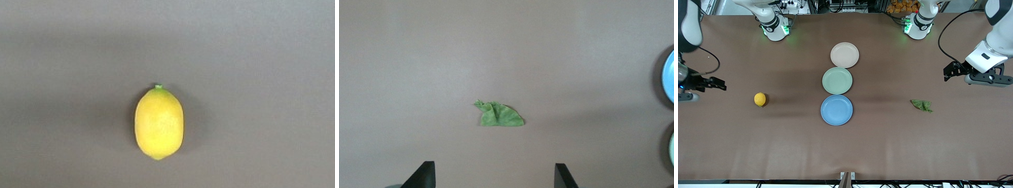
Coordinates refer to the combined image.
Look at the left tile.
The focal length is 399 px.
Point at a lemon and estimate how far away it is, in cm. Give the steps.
Pixel: (158, 122)
Edge pixels: (159, 84), (159, 159)
Span in pixels = 159 − 84 = 75 px
True span ≈ 9.2 cm
Distance from the camera = focal length × true span / span in pixels = 399 × 9.2 / 75 = 48.9 cm
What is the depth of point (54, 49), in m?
0.512
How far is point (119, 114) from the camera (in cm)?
52.8
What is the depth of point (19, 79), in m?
0.518
